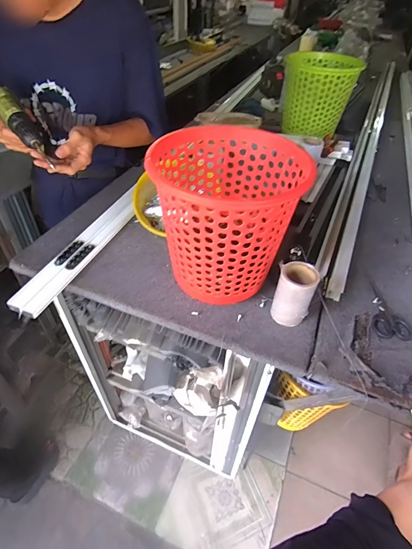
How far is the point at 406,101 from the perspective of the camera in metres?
1.469

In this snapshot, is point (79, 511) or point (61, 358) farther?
point (61, 358)

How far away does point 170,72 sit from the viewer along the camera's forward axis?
199.6 centimetres

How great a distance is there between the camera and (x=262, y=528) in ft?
3.809

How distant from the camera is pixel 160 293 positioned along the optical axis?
60.8cm

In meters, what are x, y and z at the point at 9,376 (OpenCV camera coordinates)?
(-0.955, 0.498, 1.543)

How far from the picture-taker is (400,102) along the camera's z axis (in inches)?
59.19

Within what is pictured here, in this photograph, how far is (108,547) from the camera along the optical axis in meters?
1.122

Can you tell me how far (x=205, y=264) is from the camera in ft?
1.642

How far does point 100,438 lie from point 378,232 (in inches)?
52.80

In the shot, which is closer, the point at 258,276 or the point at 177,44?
the point at 258,276

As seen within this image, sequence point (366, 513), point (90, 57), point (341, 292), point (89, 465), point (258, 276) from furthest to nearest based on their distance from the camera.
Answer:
point (89, 465) → point (90, 57) → point (341, 292) → point (258, 276) → point (366, 513)

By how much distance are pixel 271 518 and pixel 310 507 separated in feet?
0.516

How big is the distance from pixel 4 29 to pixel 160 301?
2.251 feet

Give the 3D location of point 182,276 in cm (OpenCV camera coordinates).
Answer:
(-4.2, 0.4, 56.4)

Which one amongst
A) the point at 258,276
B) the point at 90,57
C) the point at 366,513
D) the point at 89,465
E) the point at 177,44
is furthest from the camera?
the point at 177,44

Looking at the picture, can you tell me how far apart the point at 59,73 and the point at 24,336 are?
1.259 metres

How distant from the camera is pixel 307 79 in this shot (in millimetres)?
968

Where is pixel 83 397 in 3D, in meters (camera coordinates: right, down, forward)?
(-0.577, 0.579, 1.498)

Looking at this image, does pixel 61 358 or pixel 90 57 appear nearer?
pixel 90 57

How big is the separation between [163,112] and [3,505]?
1.491 m

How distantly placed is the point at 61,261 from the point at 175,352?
326 mm

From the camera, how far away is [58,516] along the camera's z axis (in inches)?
46.53
